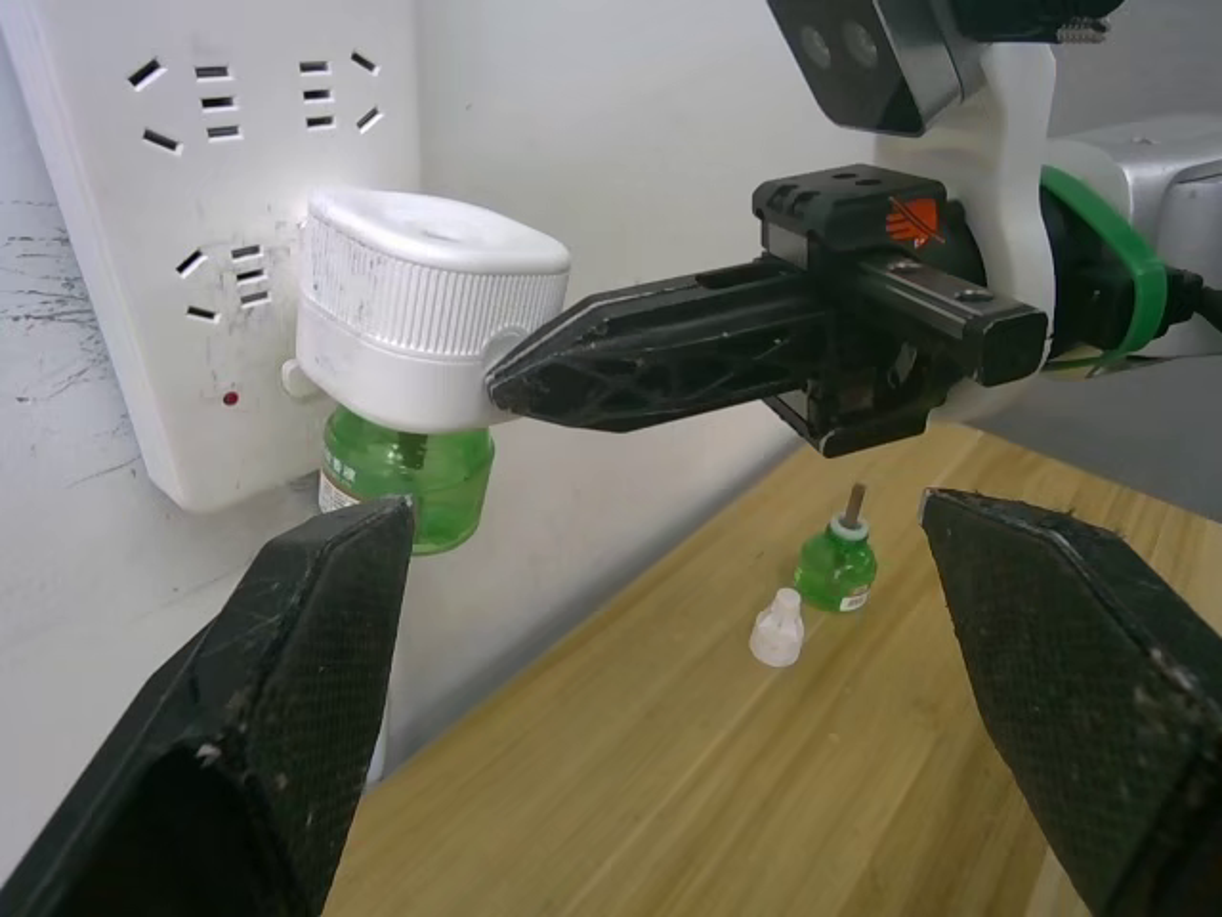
If the lens is focused on the green bottle at pixel (371,463), should I tell the photographer to turn the focus farther or nearer to sharpen the white cap at pixel (778,635)?
A) farther
B) nearer
=> A
To reach the white cap at pixel (778,635) starting at the green bottle at pixel (371,463), which would be the wrong way to move in the image, right or left?
A) left
B) right
=> A
If a flash went off at the camera, which object would its light reach last, the green bottle at pixel (371,463) or the white cap at pixel (778,635)?
A) the green bottle
B) the white cap
=> B
